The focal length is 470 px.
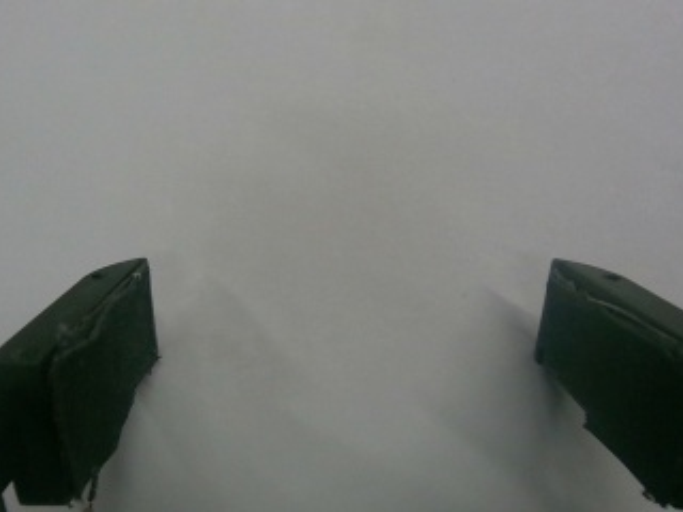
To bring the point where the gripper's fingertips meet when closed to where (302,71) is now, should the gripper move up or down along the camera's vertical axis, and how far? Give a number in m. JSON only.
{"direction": "up", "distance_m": 0.066}

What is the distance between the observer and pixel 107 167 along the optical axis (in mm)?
132

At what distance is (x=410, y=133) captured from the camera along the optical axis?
14.5 cm

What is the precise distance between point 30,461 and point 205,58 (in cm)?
13.0

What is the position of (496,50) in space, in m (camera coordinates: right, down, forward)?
(0.051, -0.069, 0.158)

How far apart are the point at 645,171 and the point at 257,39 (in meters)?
0.13

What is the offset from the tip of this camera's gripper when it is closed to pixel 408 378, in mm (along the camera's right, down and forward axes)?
(16, 24, 4)

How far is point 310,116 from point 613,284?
94 millimetres

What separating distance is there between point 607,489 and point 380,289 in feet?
0.22

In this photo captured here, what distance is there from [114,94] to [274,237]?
7.4cm

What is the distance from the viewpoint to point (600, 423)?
7.9 centimetres

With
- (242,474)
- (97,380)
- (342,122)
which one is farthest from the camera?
(342,122)

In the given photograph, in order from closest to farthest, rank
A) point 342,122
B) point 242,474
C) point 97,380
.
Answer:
point 97,380 → point 242,474 → point 342,122

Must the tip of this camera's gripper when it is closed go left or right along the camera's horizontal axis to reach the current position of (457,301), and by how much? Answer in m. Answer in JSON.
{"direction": "right", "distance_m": 0.030}

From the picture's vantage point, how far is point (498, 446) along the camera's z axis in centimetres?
11.2

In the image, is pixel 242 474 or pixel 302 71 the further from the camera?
pixel 302 71

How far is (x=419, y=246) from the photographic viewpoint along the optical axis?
0.423 ft

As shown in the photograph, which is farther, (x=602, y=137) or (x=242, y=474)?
(x=602, y=137)

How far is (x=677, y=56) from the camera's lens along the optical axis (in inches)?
6.32

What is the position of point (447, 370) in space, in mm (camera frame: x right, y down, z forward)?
(26, 29, 118)

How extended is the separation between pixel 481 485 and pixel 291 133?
0.10 m

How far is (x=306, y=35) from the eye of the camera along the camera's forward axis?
158mm

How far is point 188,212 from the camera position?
0.420ft

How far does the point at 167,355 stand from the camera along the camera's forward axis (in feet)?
0.36

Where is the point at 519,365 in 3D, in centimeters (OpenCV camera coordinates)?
(4.5, 2.8, 12.1)

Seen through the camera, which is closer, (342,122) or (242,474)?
(242,474)

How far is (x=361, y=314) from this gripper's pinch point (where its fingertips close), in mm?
13
